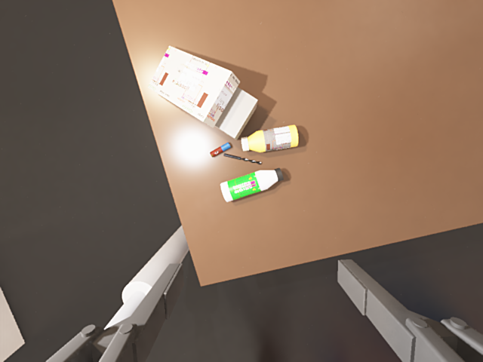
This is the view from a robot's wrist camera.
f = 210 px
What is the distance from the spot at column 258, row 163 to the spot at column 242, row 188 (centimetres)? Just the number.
8

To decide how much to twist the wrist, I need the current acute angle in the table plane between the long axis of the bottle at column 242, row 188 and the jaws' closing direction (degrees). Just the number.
17

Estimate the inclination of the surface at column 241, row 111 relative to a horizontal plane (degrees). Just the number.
0

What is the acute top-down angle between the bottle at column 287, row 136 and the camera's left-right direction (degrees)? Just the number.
9

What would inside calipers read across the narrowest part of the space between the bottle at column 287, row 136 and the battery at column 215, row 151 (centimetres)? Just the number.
3

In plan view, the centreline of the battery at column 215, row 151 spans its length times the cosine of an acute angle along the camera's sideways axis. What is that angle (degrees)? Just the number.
28

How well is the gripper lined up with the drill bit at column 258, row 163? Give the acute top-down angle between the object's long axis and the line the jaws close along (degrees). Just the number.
15

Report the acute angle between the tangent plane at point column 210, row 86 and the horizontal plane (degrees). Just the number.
30

